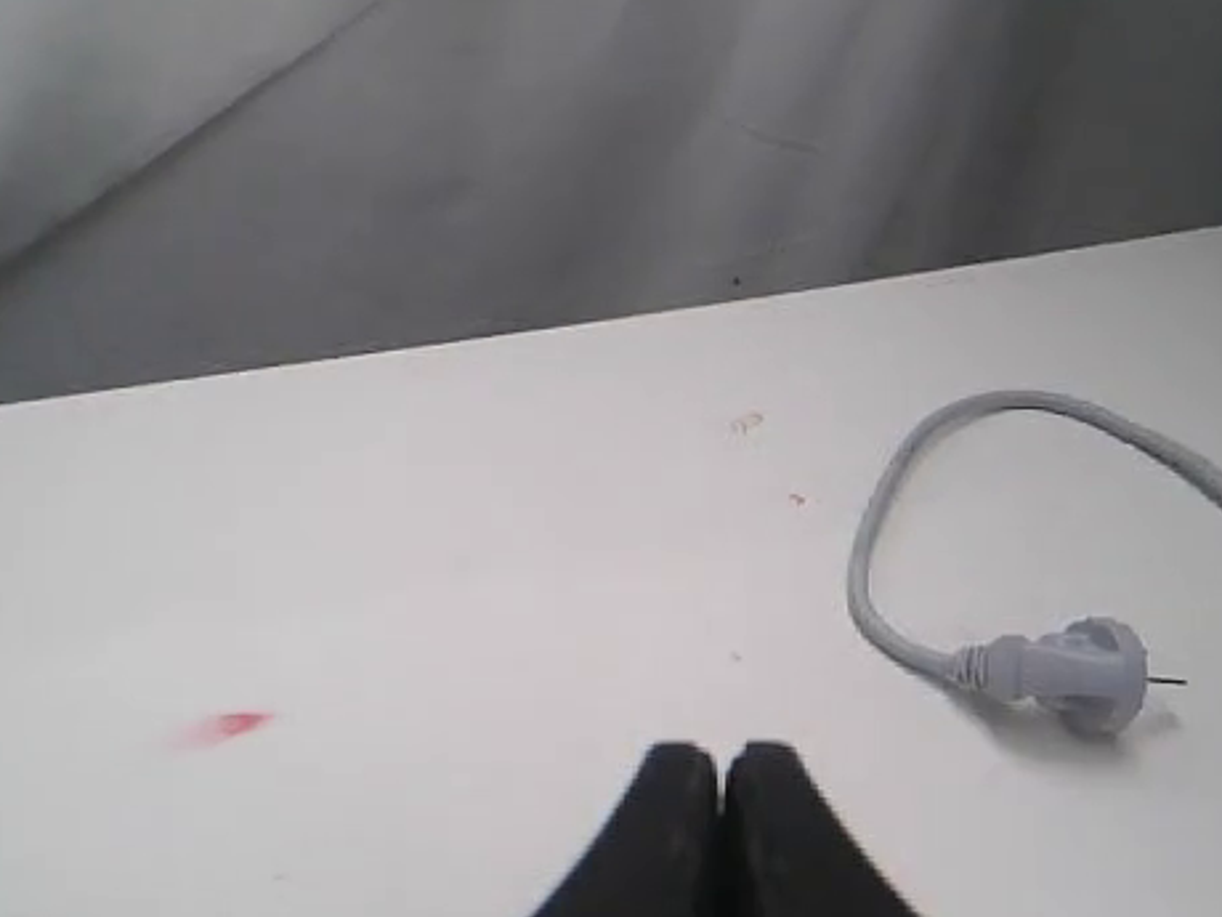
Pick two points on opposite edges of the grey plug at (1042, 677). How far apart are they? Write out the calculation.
True span ≈ 6.2 cm
Edges: (949, 677), (1146, 677)
Apparent span = 1146 − 949 = 197 px
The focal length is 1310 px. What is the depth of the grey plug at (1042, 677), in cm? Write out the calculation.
Depth = focal length × true span ÷ apparent span = 1310 × 6.2 ÷ 197 = 41.2 cm
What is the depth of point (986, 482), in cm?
52.5
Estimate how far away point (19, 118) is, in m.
0.87
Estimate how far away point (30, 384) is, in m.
0.97
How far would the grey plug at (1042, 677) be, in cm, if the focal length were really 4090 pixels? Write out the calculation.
Depth = focal length × true span ÷ apparent span = 4090 × 6.2 ÷ 197 = 128.7 cm
